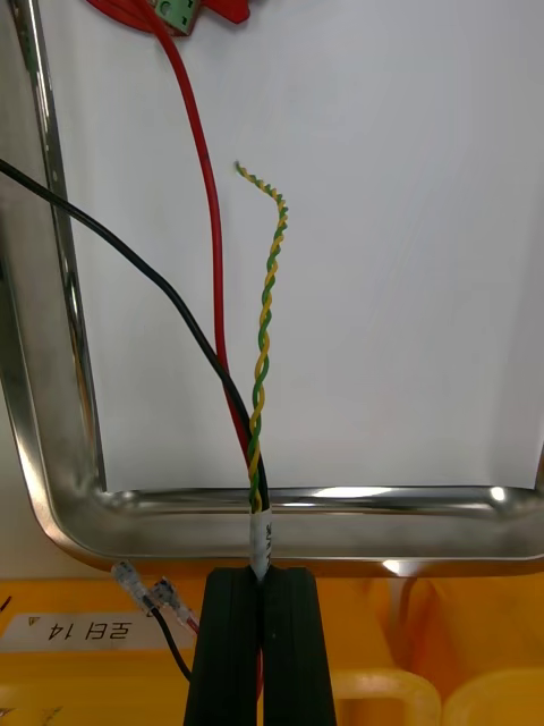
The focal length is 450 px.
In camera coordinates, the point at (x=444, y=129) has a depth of 16.6 cm.
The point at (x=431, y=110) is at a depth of 16.4 cm.
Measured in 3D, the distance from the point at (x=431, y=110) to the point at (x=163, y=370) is 14.9 cm.
